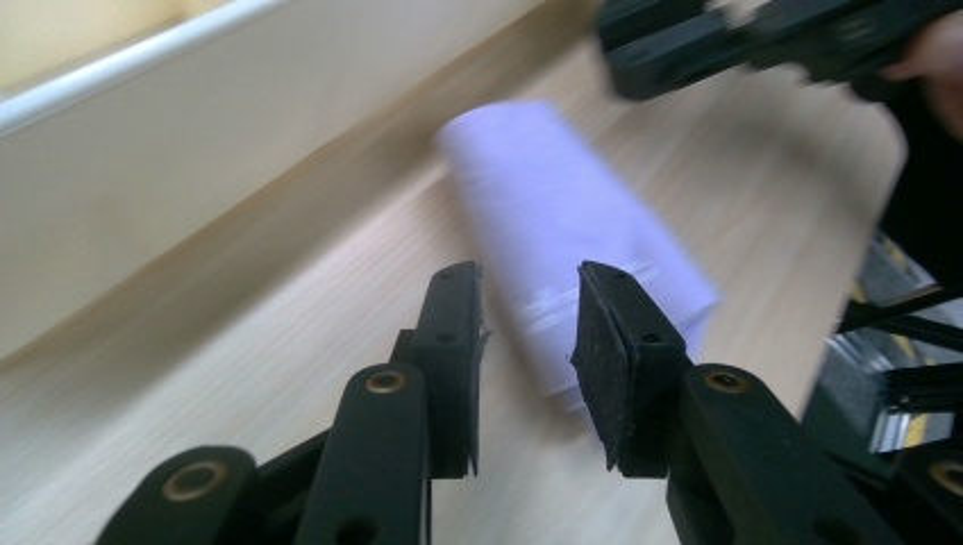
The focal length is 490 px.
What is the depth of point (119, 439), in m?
0.119
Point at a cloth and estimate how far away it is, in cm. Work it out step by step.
Position in the image: (568, 214)
Endpoints: (494, 283), (640, 200)
Size in the image = sqrt((640 - 494)^2 + (283 - 200)^2) = 168 px
Real size: about 5.1 cm
Depth = focal length * real size / size in the image = 490 * 5.1 / 168 = 14.9 cm
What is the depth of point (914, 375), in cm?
105.9
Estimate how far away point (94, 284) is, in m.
0.105
